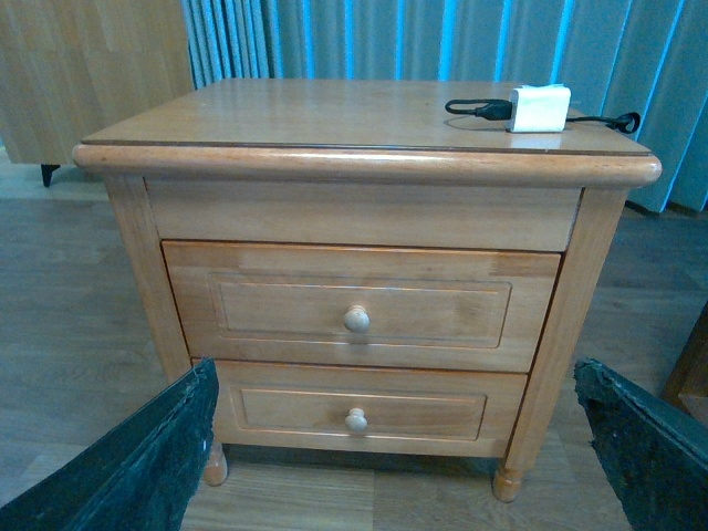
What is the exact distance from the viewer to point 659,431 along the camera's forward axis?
74 mm

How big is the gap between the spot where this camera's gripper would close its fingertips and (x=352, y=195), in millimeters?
289

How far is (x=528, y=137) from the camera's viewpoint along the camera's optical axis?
38.1 centimetres

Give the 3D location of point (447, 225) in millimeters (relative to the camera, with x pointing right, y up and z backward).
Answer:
(81, 40, -387)

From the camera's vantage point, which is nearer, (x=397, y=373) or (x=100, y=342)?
(x=397, y=373)

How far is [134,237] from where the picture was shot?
41.5cm

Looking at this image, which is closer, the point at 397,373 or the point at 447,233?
the point at 447,233

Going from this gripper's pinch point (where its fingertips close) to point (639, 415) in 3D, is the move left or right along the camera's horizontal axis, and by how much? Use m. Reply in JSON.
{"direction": "right", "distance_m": 0.043}

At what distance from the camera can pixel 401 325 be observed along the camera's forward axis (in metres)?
0.448

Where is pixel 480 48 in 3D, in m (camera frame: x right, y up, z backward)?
(0.375, 0.665, -1.303)

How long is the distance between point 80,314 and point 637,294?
138.8 cm

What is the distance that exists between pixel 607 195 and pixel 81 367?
949 millimetres

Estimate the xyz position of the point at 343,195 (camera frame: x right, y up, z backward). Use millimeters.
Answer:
(-10, 65, -377)

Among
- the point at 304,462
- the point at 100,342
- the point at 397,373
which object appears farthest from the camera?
the point at 100,342

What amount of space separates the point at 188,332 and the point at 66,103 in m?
1.505

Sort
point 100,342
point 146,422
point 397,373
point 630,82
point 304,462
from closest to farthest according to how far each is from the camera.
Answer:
point 146,422 → point 397,373 → point 304,462 → point 100,342 → point 630,82

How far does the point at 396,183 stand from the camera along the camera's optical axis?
365 mm

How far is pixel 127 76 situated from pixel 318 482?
1444mm

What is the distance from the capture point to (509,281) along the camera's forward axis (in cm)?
41.3

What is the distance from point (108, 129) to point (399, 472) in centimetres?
58.1

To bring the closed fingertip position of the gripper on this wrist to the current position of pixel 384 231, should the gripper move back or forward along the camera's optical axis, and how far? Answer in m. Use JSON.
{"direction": "forward", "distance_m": 0.294}

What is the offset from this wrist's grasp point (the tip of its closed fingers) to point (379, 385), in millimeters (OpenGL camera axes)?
(20, -107, -396)

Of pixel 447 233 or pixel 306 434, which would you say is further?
pixel 306 434

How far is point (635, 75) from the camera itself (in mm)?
1337

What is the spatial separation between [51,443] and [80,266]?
663 mm

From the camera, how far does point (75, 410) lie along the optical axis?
0.776 meters

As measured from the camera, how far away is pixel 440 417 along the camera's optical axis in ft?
1.709
